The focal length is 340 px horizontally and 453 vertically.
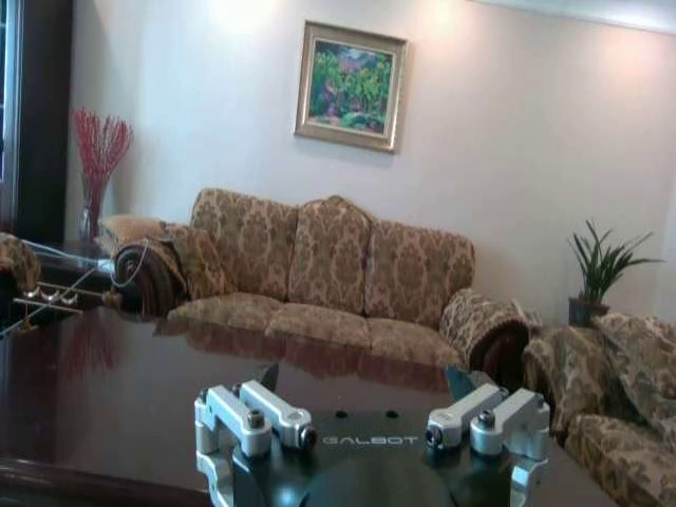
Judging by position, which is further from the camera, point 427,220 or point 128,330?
point 427,220

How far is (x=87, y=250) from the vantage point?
2.327 meters

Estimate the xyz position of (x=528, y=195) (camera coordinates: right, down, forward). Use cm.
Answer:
(149.6, -37.7, 273.3)

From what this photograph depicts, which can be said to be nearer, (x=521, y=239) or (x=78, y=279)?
(x=78, y=279)

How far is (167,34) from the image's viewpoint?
270.4cm

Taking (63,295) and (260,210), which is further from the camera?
(260,210)

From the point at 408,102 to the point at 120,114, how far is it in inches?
90.51

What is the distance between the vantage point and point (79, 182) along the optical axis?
9.150 feet

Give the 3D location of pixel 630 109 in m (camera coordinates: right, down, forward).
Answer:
(2.290, -0.888, 2.708)

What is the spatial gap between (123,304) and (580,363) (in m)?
2.326

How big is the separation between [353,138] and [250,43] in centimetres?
98.4

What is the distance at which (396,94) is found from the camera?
8.797 ft

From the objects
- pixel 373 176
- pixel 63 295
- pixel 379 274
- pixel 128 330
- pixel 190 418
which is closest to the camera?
pixel 190 418

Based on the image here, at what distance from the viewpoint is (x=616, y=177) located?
272.4cm

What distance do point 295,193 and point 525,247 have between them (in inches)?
73.91

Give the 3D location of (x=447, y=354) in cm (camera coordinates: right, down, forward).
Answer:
(57.3, 38.8, 185.5)

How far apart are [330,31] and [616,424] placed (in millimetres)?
2527

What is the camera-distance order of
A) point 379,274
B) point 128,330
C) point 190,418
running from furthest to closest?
point 379,274 > point 128,330 > point 190,418

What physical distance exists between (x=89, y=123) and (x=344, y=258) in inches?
80.53

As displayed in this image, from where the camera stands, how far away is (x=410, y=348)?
1867 millimetres

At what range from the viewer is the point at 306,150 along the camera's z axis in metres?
2.742

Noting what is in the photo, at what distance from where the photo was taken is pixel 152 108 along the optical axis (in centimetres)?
273.3

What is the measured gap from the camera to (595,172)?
8.934 ft
